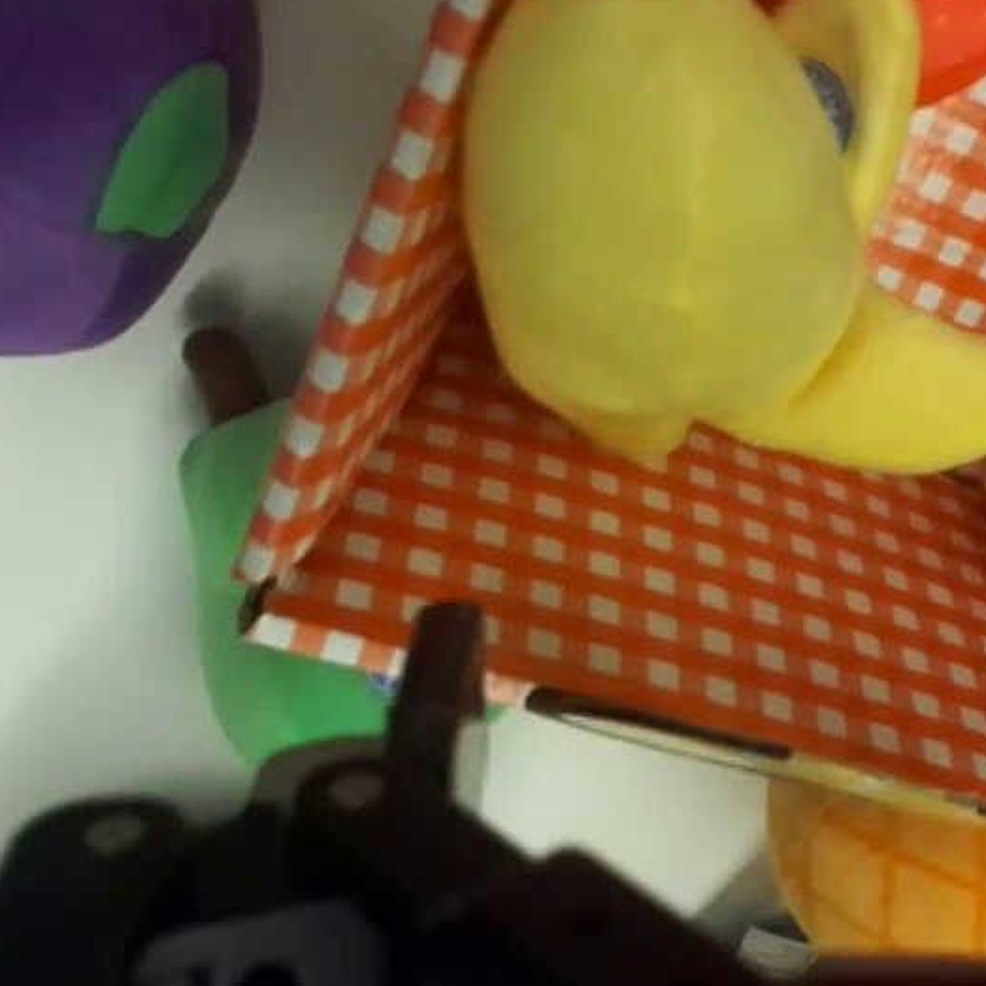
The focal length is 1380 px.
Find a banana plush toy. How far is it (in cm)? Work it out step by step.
Pixel: (941, 391)
Edge pixels: (870, 472), (931, 317)
Span in pixels = √((931 - 870)² + (472 - 317)²) = 167 px
Real span ≈ 2.7 cm
Depth = focal length × real span / span in pixels = 1380 × 2.7 / 167 = 22.3 cm
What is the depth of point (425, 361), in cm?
25.6
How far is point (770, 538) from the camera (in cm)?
27.0
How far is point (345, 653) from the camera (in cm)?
21.4
